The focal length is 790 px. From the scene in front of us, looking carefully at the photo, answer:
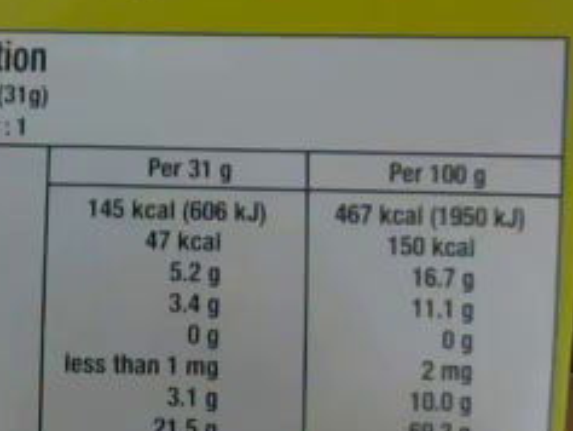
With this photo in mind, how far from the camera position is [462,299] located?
66 millimetres

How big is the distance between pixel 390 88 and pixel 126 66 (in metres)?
0.02

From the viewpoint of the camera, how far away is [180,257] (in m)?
0.06

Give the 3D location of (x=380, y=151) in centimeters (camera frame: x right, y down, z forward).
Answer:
(0.7, -0.5, 6.5)

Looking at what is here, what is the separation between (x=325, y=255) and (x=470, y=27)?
2.1cm

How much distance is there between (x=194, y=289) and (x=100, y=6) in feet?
0.08

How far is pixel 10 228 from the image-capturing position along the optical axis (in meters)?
0.06

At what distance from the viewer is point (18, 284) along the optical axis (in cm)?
6.2

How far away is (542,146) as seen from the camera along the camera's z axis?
67 mm

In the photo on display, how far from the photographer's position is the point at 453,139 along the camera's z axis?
6.6cm

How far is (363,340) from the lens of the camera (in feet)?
0.21

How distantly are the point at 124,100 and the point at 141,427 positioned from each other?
27 millimetres

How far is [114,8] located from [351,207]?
0.081 feet

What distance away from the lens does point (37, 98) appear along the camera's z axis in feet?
0.20

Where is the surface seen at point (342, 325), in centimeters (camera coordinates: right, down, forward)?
(0.4, 0.9, 6.5)

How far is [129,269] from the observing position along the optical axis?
6.3cm

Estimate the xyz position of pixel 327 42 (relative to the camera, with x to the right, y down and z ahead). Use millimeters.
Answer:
(3, -14, 65)
